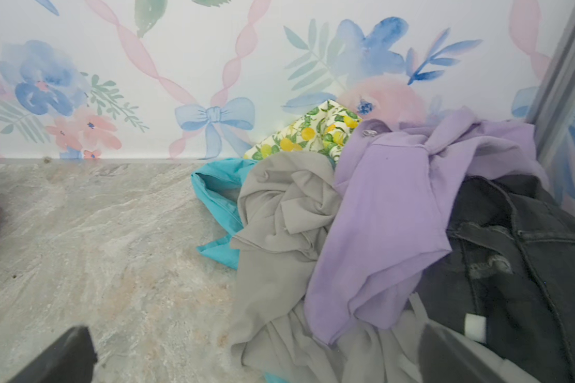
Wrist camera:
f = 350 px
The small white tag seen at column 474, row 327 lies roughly 28.0 cm from the fingertips.
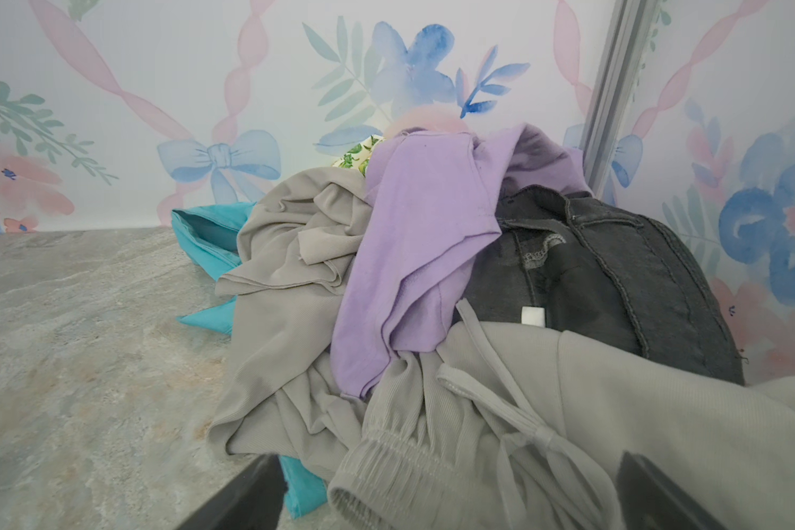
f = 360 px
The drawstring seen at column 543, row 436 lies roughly 8.5 cm from the fingertips.
